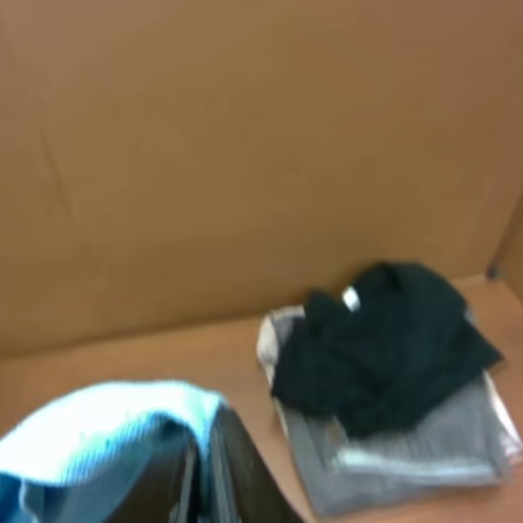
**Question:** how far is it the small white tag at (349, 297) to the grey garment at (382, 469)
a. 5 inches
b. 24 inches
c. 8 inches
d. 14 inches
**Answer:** c

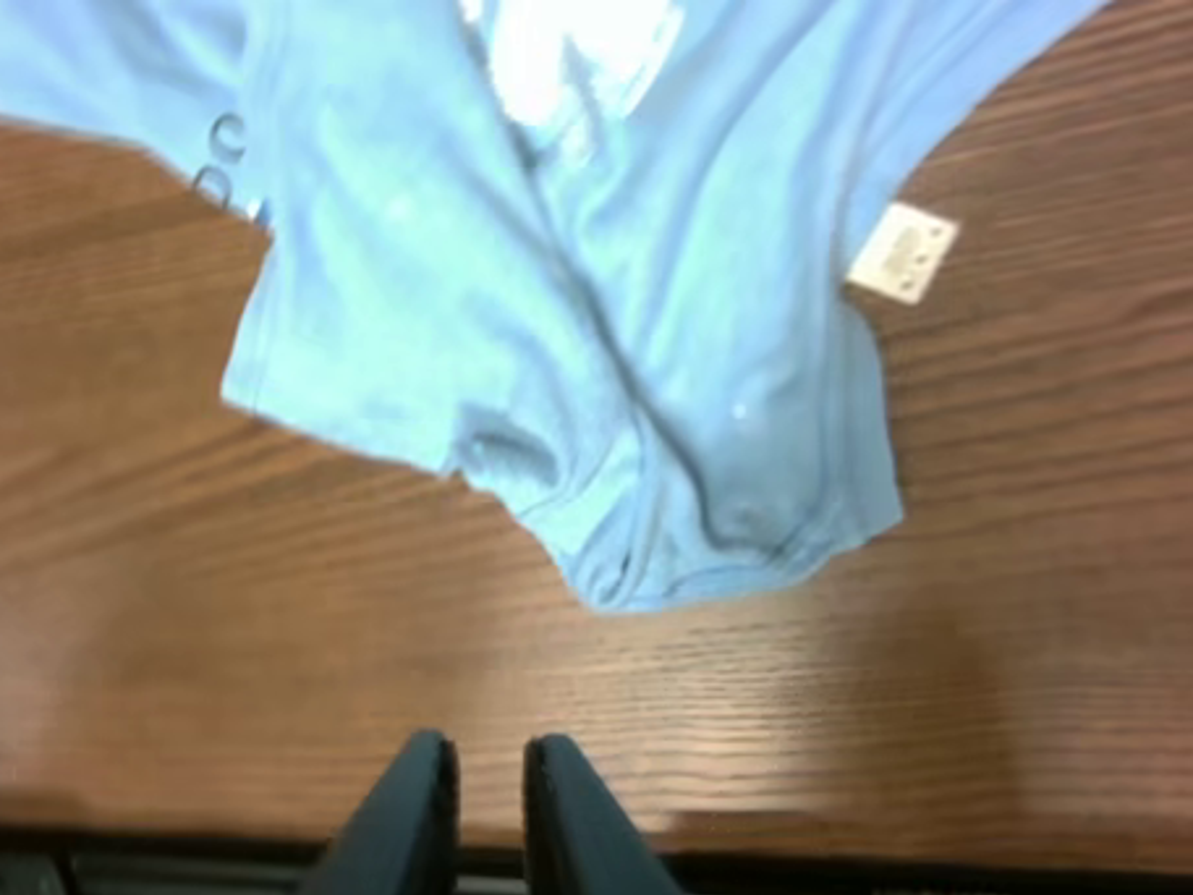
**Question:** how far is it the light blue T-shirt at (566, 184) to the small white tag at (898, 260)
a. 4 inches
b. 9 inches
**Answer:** a

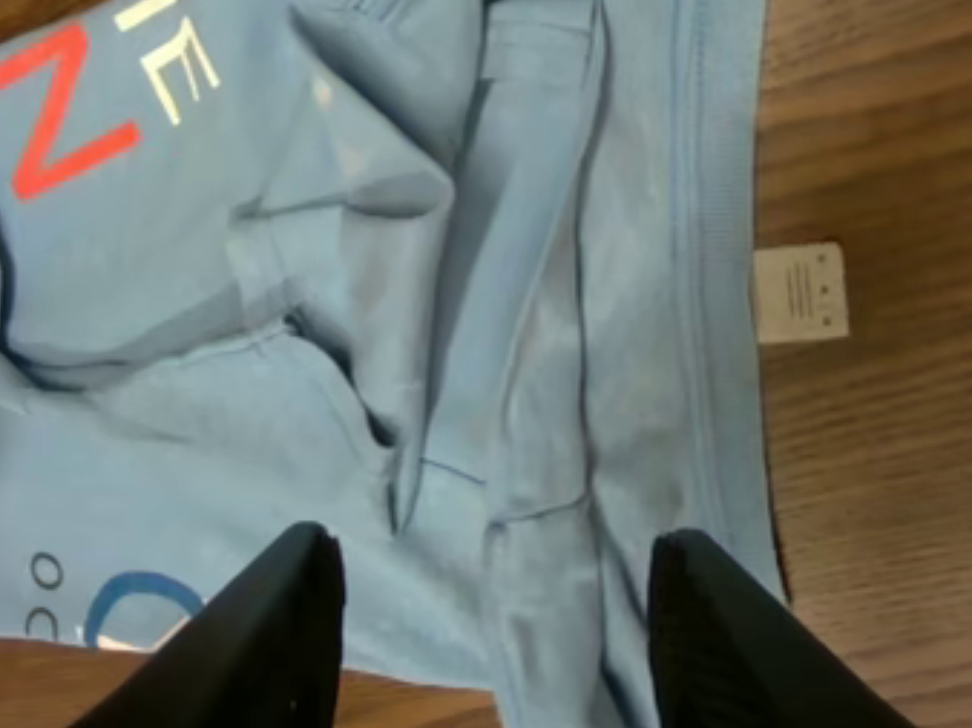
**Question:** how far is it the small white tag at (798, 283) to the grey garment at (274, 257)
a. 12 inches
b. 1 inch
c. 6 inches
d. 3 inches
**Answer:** c

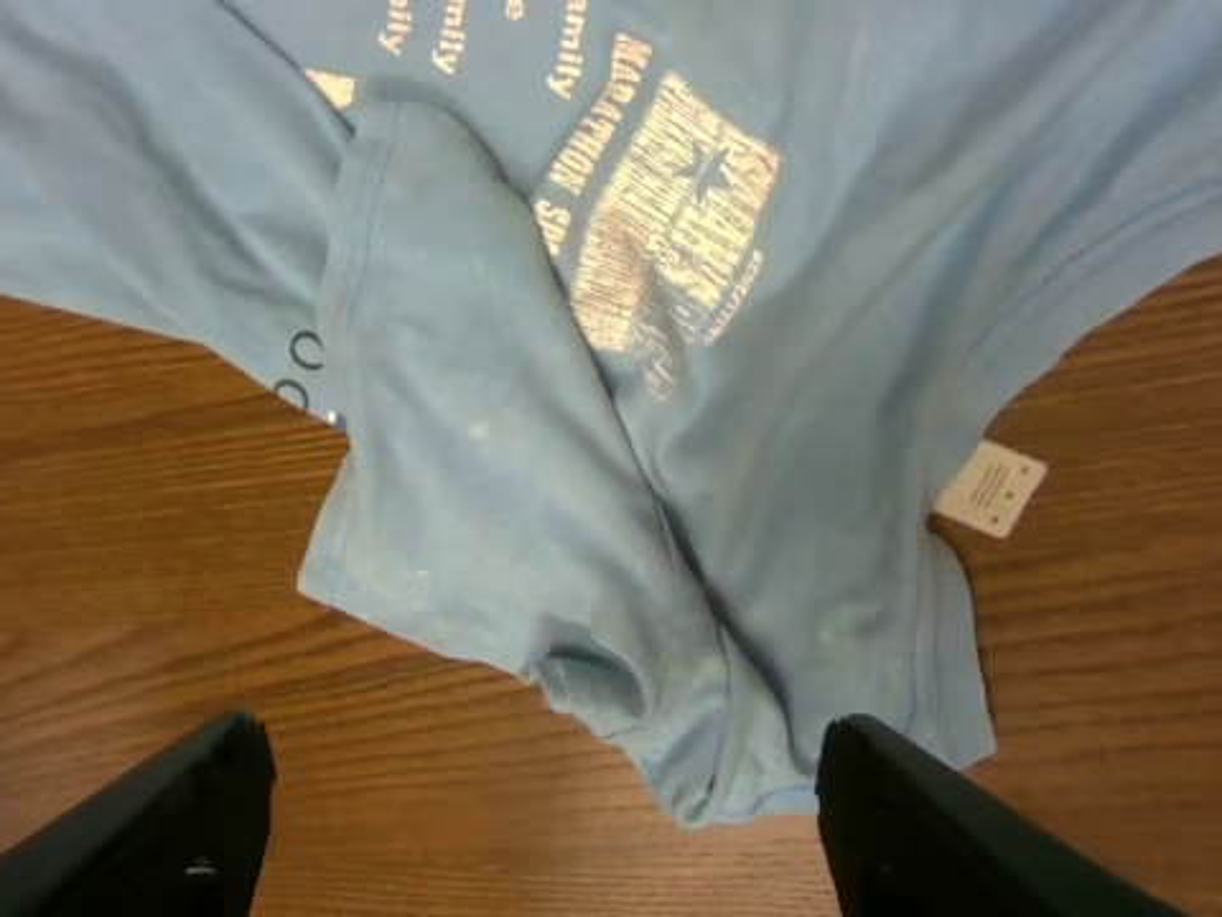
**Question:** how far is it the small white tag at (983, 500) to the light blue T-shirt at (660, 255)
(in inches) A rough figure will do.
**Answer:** 5 inches

